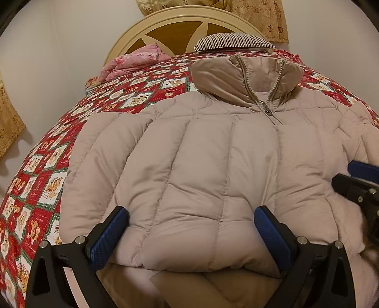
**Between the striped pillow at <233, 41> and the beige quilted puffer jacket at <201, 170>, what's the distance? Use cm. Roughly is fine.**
115cm

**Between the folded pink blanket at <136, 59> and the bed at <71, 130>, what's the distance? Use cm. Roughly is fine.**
79cm

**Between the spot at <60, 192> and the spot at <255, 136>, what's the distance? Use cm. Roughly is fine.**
27cm

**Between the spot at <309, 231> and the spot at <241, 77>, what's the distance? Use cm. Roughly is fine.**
19cm

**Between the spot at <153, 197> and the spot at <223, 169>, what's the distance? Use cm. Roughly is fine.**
6cm

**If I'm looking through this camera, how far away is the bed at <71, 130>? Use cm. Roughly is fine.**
35cm

